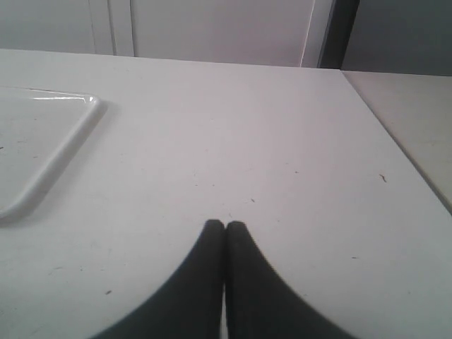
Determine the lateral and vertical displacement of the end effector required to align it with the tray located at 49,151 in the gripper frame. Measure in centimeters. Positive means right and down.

-20.9, 7.2

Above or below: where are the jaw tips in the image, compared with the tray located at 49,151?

below

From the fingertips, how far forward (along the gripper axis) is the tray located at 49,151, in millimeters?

301

